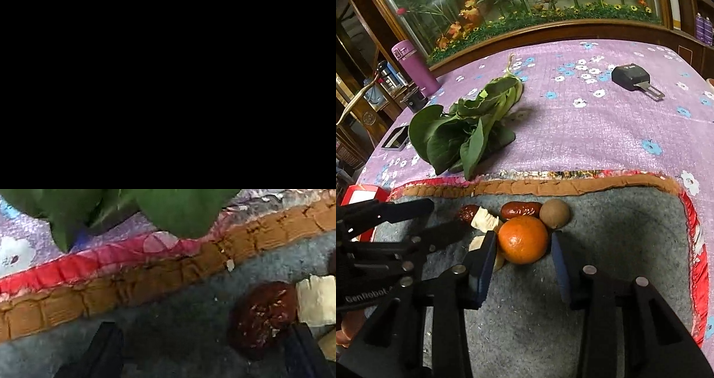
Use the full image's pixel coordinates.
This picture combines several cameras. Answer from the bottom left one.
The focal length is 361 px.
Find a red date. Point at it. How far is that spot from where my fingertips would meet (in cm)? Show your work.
Where the fingertips would meet: pixel (204, 330), depth: about 13.1 cm
Red date: pixel (263, 318), depth: about 12.0 cm
Ahead = object depth - fingertip depth = 12.0 - 13.1 = -1.1 cm
Right of the fingertips: about 2.0 cm
Down from the fingertips: about -0.7 cm
Distance = sqrt(ahead^2 + right^2 + down^2) = sqrt((-1.1)^2 + 2.0^2 + (-0.7)^2) = 2.4 cm
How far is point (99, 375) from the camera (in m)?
0.09
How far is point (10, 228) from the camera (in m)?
0.15
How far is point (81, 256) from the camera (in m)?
0.13
